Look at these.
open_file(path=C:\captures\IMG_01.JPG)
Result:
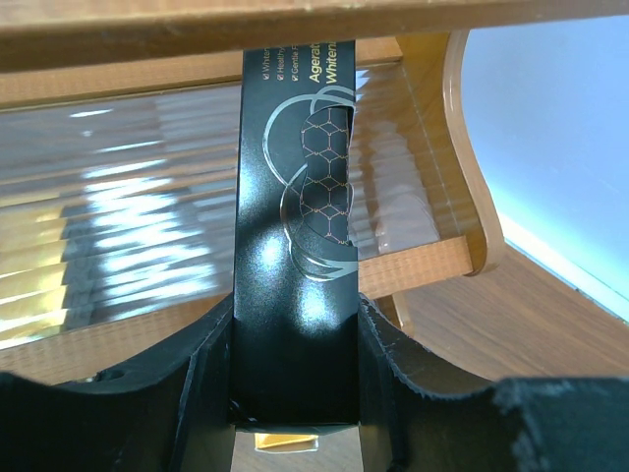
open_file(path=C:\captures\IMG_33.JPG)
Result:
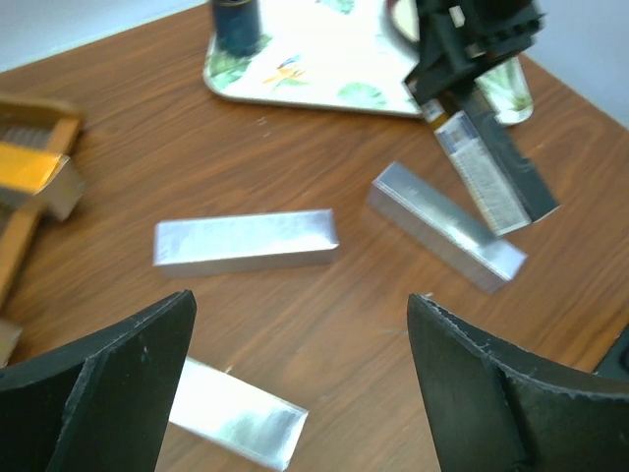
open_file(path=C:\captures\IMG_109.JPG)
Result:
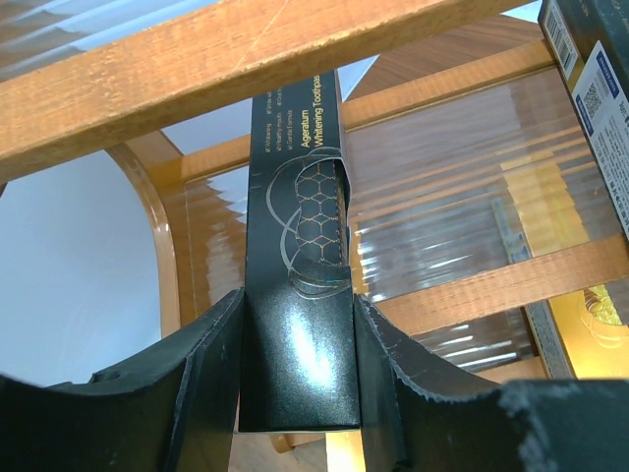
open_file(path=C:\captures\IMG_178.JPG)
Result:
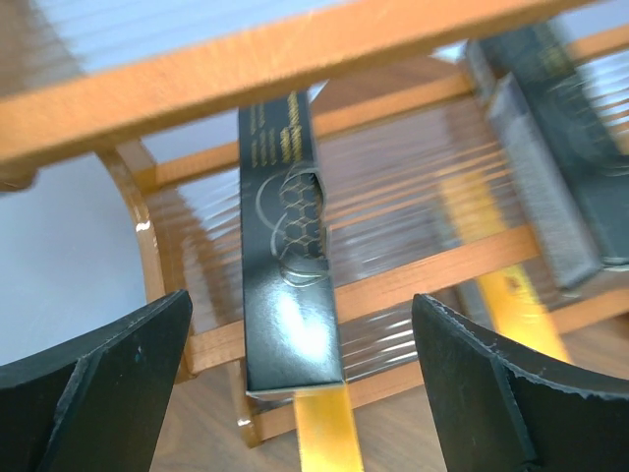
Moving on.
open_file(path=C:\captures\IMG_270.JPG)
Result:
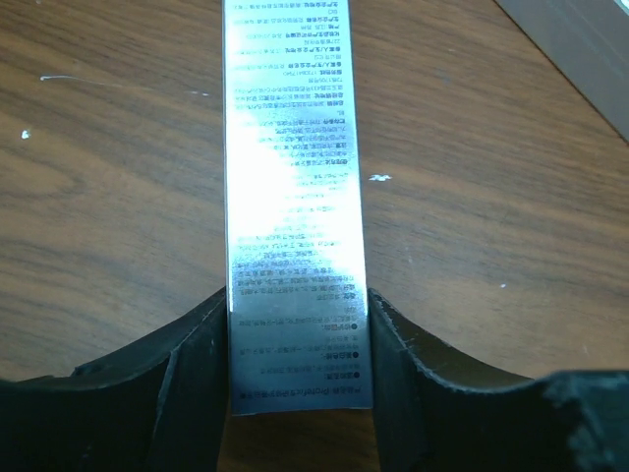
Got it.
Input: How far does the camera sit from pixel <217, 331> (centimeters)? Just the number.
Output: 11.4
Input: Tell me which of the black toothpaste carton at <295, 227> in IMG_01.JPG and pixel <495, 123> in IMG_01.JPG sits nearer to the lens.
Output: black toothpaste carton at <295, 227> in IMG_01.JPG
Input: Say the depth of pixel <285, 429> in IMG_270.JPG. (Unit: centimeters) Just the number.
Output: 14.8
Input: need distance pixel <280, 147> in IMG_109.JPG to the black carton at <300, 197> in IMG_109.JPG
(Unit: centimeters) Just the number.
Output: 2.8
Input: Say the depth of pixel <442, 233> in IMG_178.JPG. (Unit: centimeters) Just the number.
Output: 23.4
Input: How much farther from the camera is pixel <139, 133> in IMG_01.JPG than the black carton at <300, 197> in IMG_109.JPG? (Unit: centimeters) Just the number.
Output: 2.6
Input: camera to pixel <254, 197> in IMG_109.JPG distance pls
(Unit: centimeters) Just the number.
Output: 15.6
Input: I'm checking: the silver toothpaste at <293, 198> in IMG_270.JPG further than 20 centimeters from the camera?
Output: no
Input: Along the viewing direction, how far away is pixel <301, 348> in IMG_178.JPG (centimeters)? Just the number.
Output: 15.3
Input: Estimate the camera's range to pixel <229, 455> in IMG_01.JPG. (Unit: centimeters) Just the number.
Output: 11.7
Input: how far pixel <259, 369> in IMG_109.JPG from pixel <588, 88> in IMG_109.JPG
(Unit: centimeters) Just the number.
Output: 19.4
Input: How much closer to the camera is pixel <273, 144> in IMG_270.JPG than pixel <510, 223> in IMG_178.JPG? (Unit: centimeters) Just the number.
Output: 10.4
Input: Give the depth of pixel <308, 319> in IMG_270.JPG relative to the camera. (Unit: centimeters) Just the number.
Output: 11.9
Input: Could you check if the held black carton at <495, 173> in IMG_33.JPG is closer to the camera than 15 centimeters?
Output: no
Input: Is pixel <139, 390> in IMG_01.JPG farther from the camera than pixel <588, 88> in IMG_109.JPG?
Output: no
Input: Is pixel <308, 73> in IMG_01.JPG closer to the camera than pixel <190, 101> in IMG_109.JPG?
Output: no
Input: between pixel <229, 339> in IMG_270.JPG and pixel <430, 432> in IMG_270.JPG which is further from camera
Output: pixel <229, 339> in IMG_270.JPG
